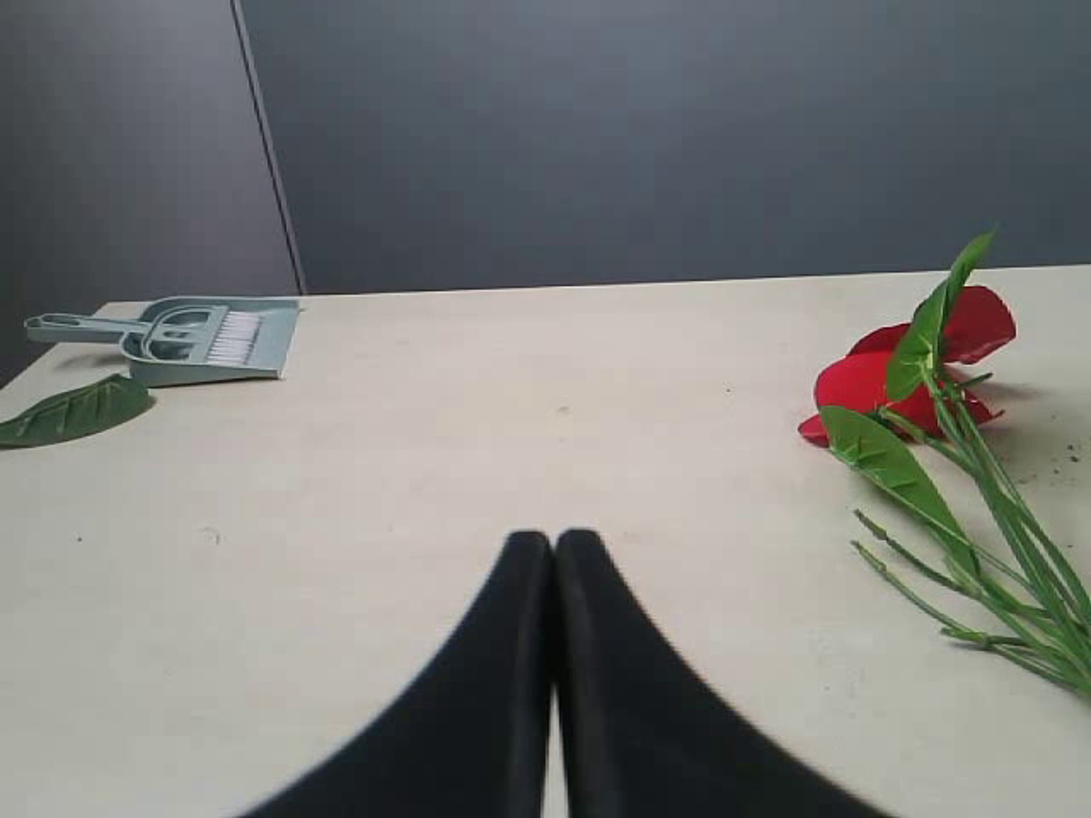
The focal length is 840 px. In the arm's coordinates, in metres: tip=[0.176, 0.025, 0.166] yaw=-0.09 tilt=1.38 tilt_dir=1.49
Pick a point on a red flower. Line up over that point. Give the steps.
Red flower: pixel (979, 328)
Going straight down, the gripper lands: below the picture
Error right in the picture ≈ 0.237 m
Error up in the picture ≈ 0.333 m
Picture right, in the arm's axes = (cos(yaw), sin(yaw)) = (cos(-0.09), sin(-0.09)) = (0.996, -0.090)
Picture up, in the arm's axes = (-sin(yaw), cos(yaw)) = (0.090, 0.996)
Move = error right × picture right + error up × picture up = 0.237 × (0.996, -0.090) + 0.333 × (0.090, 0.996) = (0.266, 0.310) m
Goal = tip + move = (0.176, 0.025) + (0.266, 0.310) = (0.442, 0.335) m
Distance to move = √(0.266² + 0.310²) = 0.408 m
Lined up before moving (within 0.02 m)? 0.408 ≥ 0.02, so no
